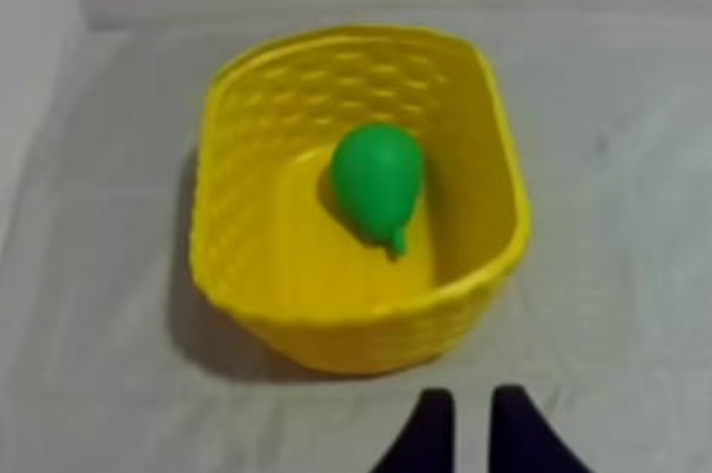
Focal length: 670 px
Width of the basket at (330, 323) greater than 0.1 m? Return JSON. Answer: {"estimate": true}
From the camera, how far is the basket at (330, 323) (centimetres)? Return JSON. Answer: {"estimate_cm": 33.5}
